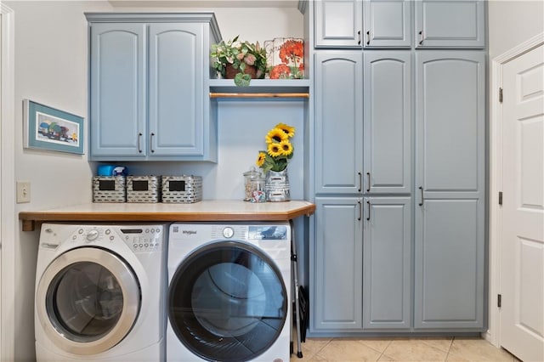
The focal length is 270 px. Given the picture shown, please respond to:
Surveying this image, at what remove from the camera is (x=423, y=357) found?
6.08 ft

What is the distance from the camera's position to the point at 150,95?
6.73ft

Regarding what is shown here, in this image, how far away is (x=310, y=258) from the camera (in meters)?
2.00

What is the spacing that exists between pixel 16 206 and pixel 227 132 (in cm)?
146

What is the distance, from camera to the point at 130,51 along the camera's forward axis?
205cm

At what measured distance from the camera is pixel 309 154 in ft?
6.64

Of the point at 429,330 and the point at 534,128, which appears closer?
the point at 534,128

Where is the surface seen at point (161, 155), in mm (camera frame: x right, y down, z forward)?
(-838, -197, 2082)

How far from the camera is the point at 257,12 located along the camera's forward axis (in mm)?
2436

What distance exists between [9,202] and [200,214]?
1027 mm

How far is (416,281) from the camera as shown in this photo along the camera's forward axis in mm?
1998

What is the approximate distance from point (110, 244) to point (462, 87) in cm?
257

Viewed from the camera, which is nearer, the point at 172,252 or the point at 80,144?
the point at 172,252

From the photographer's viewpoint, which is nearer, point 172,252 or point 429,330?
point 172,252

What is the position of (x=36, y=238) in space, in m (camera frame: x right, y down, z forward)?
(-1.43, 0.35, 1.67)

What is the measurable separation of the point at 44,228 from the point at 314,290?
5.74 ft

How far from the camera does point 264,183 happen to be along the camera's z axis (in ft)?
7.16

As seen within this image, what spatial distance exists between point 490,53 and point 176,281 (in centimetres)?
265

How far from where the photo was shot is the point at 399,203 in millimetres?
1992

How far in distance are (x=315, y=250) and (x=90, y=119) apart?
195 cm

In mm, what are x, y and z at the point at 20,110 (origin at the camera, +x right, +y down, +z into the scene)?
(-1427, -398, 1555)
